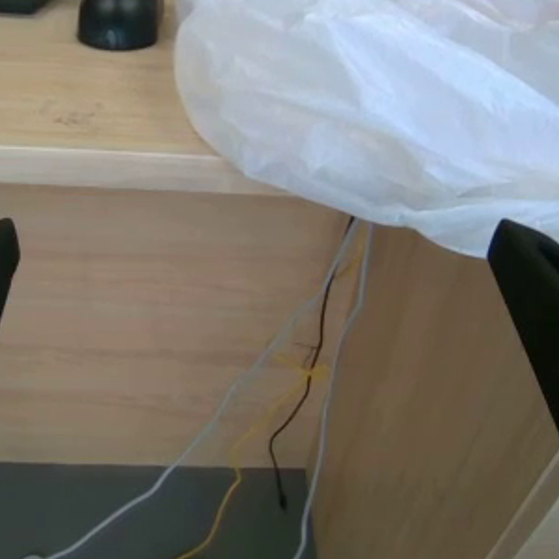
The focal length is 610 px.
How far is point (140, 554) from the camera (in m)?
1.011
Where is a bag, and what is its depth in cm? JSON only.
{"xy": [459, 84], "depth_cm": 20.8}
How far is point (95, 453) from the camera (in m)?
1.108
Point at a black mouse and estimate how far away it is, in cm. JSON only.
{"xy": [116, 13], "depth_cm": 36.0}
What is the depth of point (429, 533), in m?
0.623
